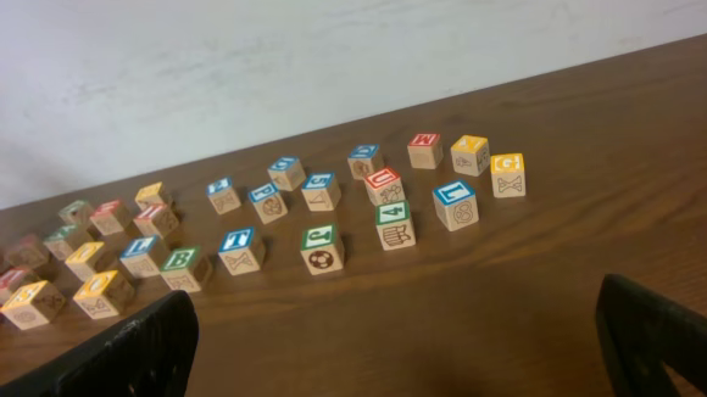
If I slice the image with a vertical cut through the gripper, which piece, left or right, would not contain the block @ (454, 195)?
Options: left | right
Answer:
left
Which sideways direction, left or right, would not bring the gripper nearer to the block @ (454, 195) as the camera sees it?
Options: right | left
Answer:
left
